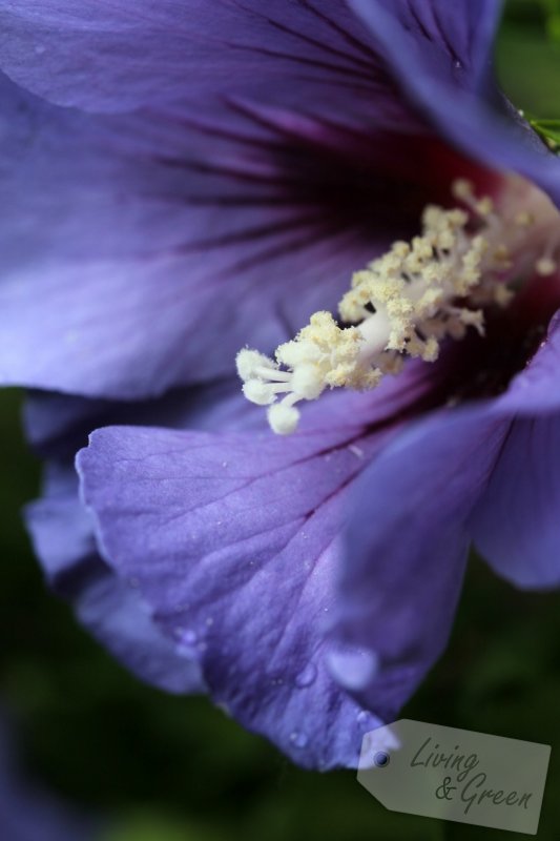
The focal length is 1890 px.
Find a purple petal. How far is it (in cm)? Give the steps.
Position in the image: (240, 567)
Edge pixels: (167, 431), (347, 762)
Apparent span = √((347 − 167)² + (762 − 431)²) = 377 px
Physical span ≈ 3.9 cm
Distance from the camera = focal length × physical span / apparent span = 1890 × 3.9 / 377 = 19.6 cm
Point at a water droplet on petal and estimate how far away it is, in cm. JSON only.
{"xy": [352, 665], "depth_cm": 17.7}
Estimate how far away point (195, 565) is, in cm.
19.4
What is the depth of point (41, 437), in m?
0.24
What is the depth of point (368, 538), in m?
0.16
